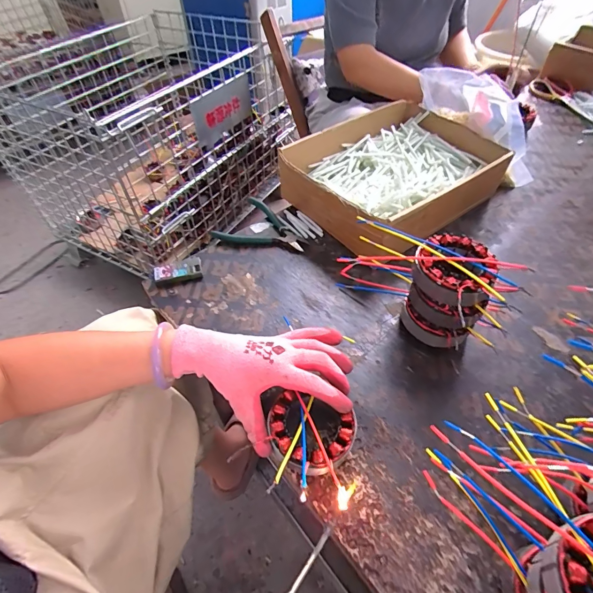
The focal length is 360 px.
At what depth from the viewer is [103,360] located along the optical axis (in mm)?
356

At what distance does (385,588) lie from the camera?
305 mm

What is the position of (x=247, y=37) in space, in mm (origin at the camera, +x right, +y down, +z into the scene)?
(-166, -877, 1230)

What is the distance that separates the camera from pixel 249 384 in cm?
36.1

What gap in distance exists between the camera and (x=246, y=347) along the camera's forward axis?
1.210 feet

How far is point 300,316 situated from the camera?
1.607ft

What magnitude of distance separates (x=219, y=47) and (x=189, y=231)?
28.26 inches

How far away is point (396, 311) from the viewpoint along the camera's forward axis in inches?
19.30

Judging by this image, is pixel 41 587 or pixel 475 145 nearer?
pixel 41 587

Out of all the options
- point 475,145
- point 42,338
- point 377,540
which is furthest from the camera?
point 475,145

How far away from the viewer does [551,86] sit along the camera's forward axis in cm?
89.0

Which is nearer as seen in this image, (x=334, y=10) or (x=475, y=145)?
(x=475, y=145)

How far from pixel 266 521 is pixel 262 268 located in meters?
0.599

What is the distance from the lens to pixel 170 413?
438 millimetres

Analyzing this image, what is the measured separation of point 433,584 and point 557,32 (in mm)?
1419

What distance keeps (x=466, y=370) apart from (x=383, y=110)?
0.485 m

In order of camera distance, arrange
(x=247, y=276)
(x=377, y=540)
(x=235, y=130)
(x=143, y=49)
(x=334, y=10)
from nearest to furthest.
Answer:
(x=377, y=540) < (x=247, y=276) < (x=334, y=10) < (x=235, y=130) < (x=143, y=49)

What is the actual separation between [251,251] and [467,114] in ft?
1.596

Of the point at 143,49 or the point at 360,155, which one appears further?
the point at 143,49

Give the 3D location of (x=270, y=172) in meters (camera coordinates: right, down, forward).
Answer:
(-0.097, -0.469, 1.374)

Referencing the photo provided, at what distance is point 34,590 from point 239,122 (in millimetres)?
1115

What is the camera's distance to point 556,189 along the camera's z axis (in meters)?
0.676

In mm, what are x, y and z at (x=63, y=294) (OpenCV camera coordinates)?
(-813, -7, 1268)
